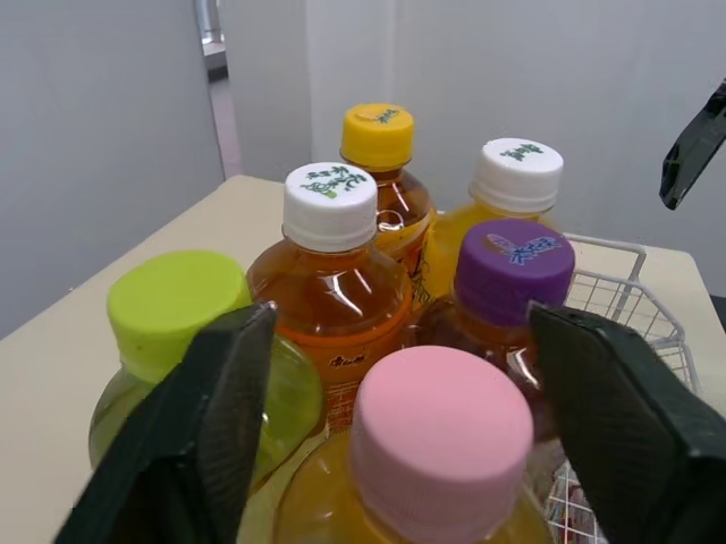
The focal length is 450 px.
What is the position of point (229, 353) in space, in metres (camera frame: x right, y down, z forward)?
(-0.022, 0.013, 0.073)

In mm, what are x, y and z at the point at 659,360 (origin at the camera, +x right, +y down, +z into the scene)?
(47, 14, 71)

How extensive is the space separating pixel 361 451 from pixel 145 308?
5.7 cm

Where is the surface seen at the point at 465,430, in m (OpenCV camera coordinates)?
(0.017, 0.026, 0.074)

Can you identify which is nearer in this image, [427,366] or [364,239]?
[427,366]

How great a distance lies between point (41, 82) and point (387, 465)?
722mm

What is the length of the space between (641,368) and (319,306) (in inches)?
4.02

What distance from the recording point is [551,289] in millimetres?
108

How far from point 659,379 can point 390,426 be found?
42mm

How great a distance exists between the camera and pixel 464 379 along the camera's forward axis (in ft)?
0.267

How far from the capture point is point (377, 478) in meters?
0.074

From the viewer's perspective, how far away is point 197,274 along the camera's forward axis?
10.9 cm

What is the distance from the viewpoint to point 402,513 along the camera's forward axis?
0.242 feet

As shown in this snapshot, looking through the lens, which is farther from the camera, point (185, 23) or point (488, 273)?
point (185, 23)

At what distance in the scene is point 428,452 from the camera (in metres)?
0.070

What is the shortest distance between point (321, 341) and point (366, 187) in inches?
2.10

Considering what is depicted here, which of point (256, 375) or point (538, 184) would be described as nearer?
point (256, 375)

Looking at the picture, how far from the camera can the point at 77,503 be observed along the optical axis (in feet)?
0.187

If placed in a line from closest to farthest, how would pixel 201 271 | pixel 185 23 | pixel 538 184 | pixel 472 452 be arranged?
1. pixel 472 452
2. pixel 201 271
3. pixel 538 184
4. pixel 185 23

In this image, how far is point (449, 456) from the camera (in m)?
0.070

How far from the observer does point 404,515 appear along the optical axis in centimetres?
7.4

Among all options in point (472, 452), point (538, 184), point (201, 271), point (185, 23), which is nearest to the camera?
point (472, 452)

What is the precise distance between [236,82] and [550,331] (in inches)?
35.30
